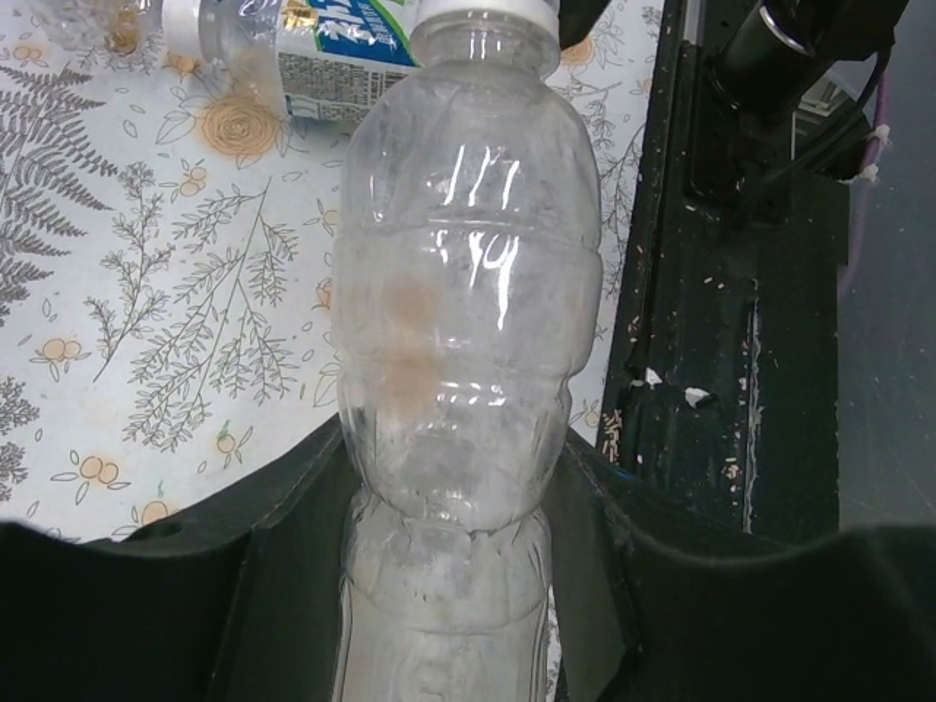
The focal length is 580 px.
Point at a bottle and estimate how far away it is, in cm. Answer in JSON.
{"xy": [465, 277], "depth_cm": 9.4}
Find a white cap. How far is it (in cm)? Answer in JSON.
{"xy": [190, 44], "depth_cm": 29.1}
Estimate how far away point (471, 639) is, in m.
0.096
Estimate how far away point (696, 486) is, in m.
0.307
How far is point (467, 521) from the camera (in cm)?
9.5
